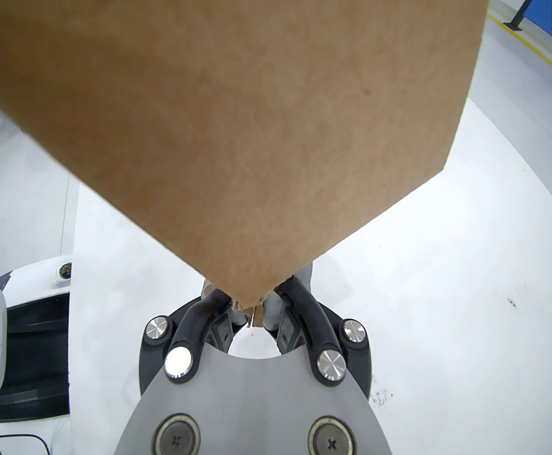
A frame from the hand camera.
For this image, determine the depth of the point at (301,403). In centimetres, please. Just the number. 5
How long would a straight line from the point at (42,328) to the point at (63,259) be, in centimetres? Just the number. 18
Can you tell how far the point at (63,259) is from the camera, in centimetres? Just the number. 56
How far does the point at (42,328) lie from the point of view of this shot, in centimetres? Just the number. 51
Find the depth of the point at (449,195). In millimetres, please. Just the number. 230
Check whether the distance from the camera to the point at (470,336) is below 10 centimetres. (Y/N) N.
